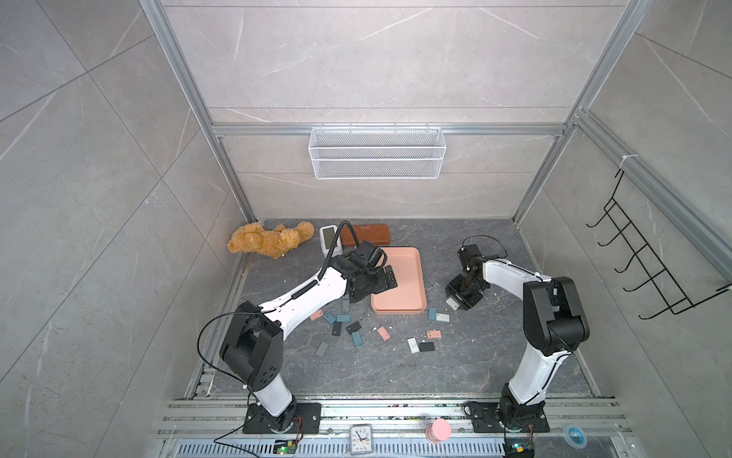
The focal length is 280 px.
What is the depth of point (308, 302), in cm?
51.6
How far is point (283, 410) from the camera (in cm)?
64.0
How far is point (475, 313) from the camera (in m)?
0.957
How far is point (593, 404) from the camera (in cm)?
79.1
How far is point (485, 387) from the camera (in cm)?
81.0
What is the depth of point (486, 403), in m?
0.773
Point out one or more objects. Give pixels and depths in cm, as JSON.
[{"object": "white eraser front", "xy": [412, 342], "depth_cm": 88.1}, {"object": "pink eraser", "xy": [384, 333], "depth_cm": 89.9}, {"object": "black eraser pile", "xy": [353, 327], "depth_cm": 92.1}, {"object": "small analog clock", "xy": [361, 437], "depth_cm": 70.8}, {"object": "pink round cap", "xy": [439, 430], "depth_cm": 65.5}, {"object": "teal eraser pile bottom", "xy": [357, 339], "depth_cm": 88.9}]
